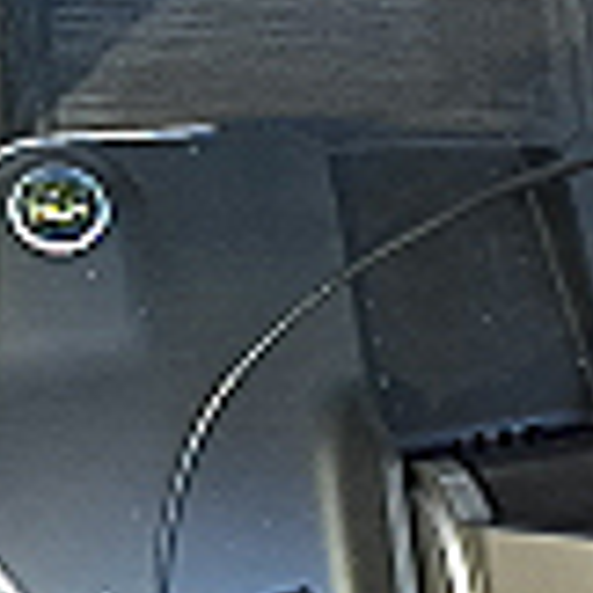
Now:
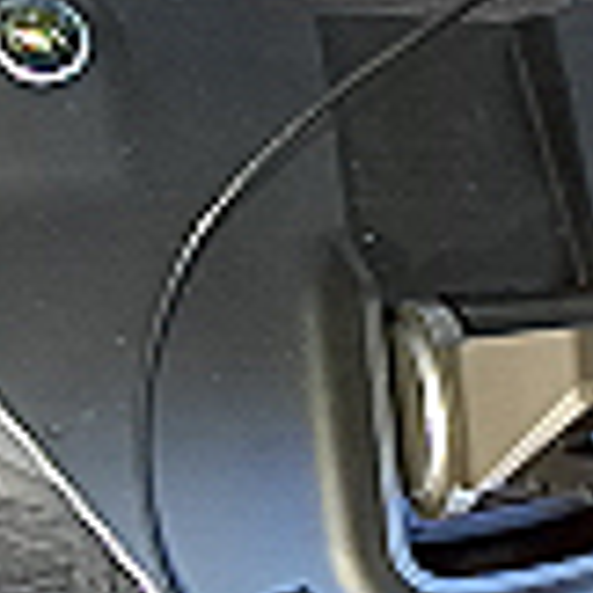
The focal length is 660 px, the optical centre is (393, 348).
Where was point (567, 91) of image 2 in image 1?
[577, 221]
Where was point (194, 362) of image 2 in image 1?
[212, 530]
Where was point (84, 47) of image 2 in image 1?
[103, 214]
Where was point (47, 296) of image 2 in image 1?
[64, 471]
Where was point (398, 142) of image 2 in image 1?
[412, 279]
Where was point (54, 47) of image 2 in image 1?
[75, 217]
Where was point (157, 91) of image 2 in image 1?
[174, 252]
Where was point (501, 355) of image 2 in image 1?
[530, 553]
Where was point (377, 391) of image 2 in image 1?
[398, 559]
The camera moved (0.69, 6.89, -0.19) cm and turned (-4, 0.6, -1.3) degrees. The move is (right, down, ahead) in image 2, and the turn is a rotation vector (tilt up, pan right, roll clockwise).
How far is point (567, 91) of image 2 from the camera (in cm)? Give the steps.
In image 1: (577, 221)
Lens distortion: small
With the camera's turn undone = (577, 221) rotated by (4, -0.6, 1.3) degrees = (576, 177)
Shift in y = 177 - 91 = 86 px
Pixels from centre = 177 - 348 = -171 px
Depth = (focal length * move down - pixels from centre * move ahead) / shift = (660 * 6.89 - (-171) * (-0.19)) / 86 = (4547.4 - 32.49) / 86 = 4514.91 / 86 = 52.5 cm
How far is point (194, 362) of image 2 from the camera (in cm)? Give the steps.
In image 1: (212, 530)
Lens distortion: small
With the camera's turn undone = (212, 530) rotated by (4, -0.6, 1.3) degrees = (204, 478)
Shift in y = 478 - 362 = 116 px
Pixels from centre = 478 - 348 = 130 px
Depth = (focal length * move down - pixels from centre * move ahead) / shift = (660 * 6.89 - 130 * (-0.19)) / 116 = (4547.4 - (-24.7)) / 116 = 4572.1 / 116 = 39.4 cm
